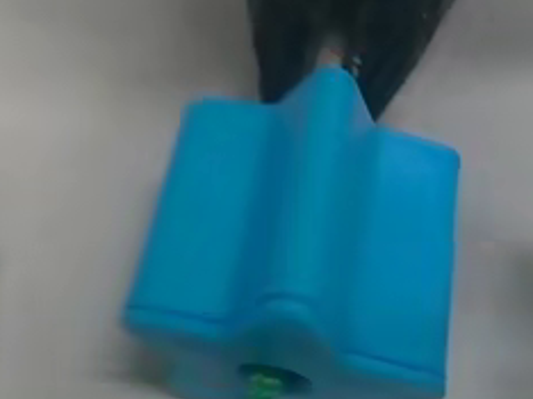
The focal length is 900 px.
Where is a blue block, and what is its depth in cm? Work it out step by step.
Location: (301, 245)
Edge pixels: (156, 209), (451, 276)
Size in the image = sqrt((451 - 156)^2 + (276 - 209)^2) = 303 px
Physical size ≈ 3.2 cm
Distance = focal length * physical size / size in the image = 900 * 3.2 / 303 = 9.5 cm
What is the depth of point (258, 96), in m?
0.13
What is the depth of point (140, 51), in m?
0.13
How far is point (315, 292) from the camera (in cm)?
8.5
